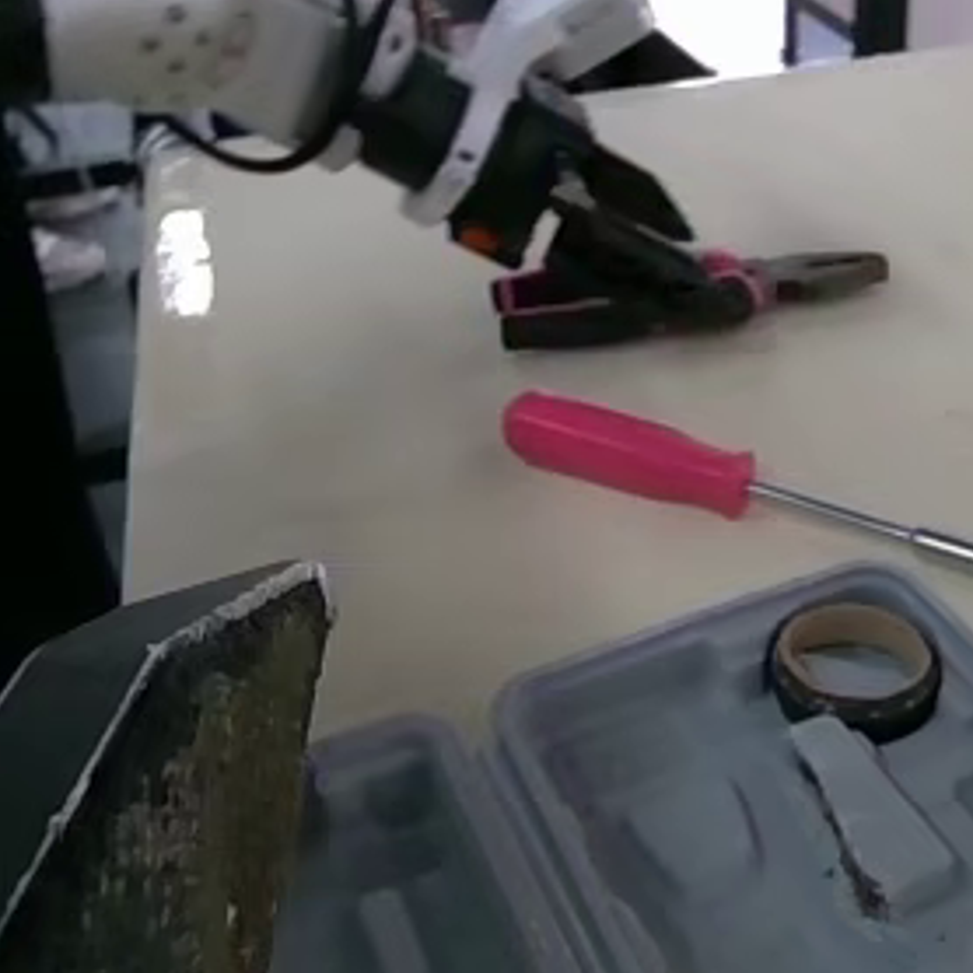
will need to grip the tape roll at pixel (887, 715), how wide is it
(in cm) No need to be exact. 4 centimetres
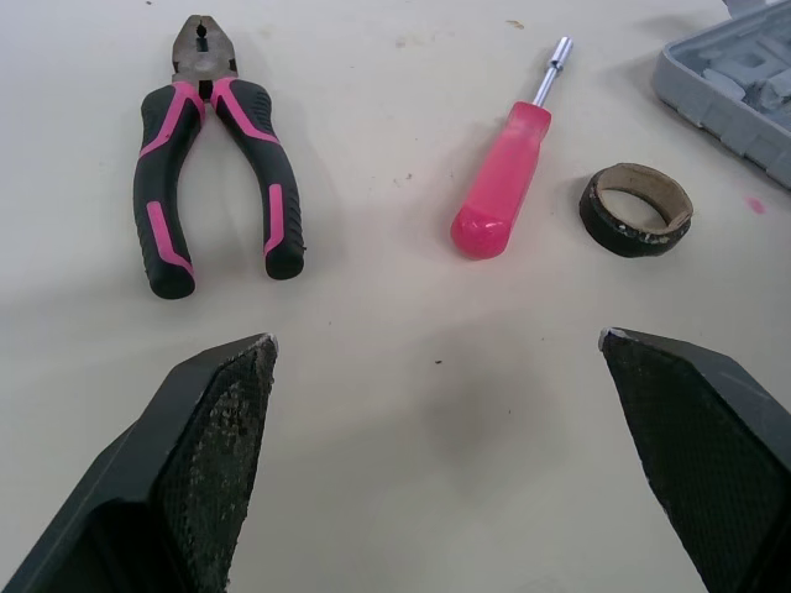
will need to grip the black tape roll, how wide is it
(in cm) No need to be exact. 4 centimetres
